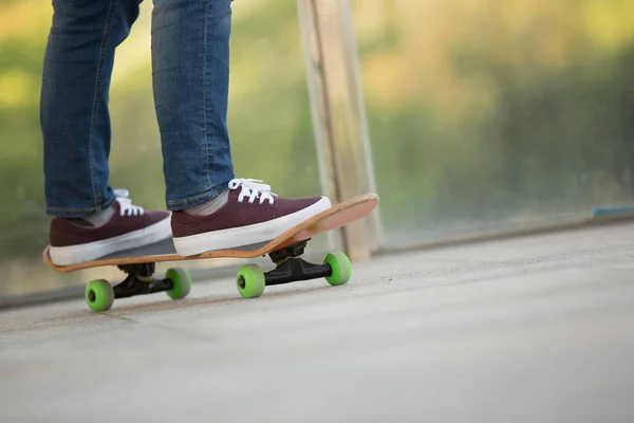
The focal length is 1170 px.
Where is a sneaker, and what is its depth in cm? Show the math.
Location: (243, 219)
Opposite edges: (173, 236), (325, 198)
Size in pixels = sqrt((325 - 173)^2 + (236 - 198)^2) = 157 px
Physical size ≈ 25.5 cm
Depth = focal length * physical size / size in pixels = 1170 * 25.5 / 157 = 190.0 cm
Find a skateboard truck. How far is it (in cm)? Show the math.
Location: (292, 270)
Opposite edges: (236, 278), (349, 261)
Size in pixels = sqrt((349 - 236)^2 + (278 - 261)^2) = 114 px
Physical size ≈ 19.3 cm
Depth = focal length * physical size / size in pixels = 1170 * 19.3 / 114 = 198.1 cm
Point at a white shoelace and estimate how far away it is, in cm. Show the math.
Location: (253, 190)
Opposite edges: (229, 183), (276, 196)
Size in pixels = sqrt((276 - 229)^2 + (196 - 183)^2) = 49 px
Physical size ≈ 8.0 cm
Depth = focal length * physical size / size in pixels = 1170 * 8.0 / 49 = 191.0 cm
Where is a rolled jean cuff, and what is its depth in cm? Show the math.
Location: (78, 209)
Opposite edges: (47, 214), (113, 203)
Size in pixels = sqrt((113 - 47)^2 + (214 - 203)^2) = 67 px
Physical size ≈ 12.0 cm
Depth = focal length * physical size / size in pixels = 1170 * 12.0 / 67 = 209.6 cm
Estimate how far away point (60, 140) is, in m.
2.052
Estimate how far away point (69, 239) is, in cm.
206.6
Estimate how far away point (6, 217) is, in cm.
267.1
